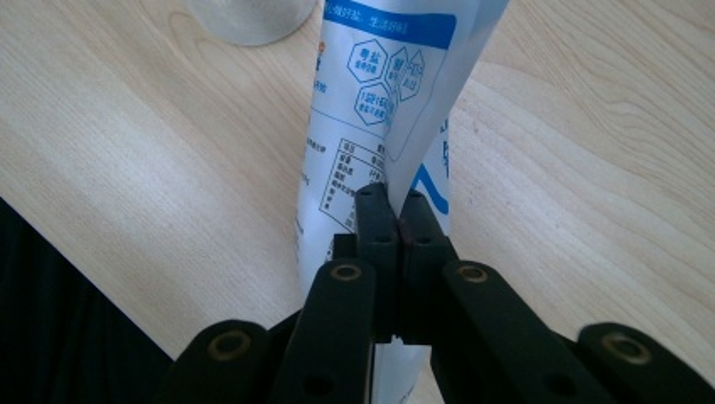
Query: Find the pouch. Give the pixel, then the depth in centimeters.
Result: (370, 118), 12 cm
